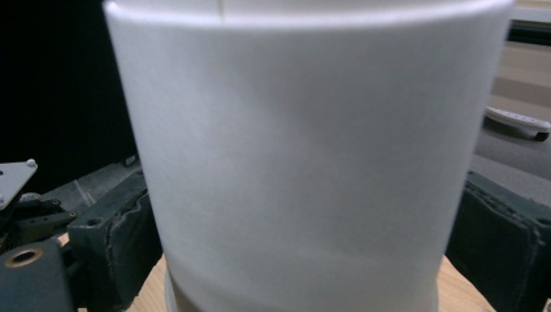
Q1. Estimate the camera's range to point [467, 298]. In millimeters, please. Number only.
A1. 323

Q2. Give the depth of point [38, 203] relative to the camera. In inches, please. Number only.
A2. 10.9

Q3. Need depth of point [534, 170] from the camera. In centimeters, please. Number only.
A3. 136.4

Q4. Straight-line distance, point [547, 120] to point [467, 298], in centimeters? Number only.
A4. 123.0

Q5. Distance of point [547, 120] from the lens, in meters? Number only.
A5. 1.130

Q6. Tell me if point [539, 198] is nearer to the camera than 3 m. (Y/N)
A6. Y

